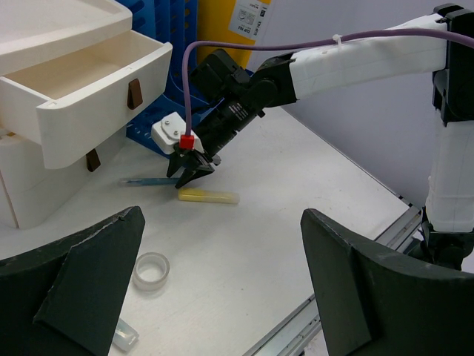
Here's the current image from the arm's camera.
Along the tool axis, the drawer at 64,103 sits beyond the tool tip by 15 centimetres.
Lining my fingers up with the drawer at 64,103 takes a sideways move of 15 centimetres left.
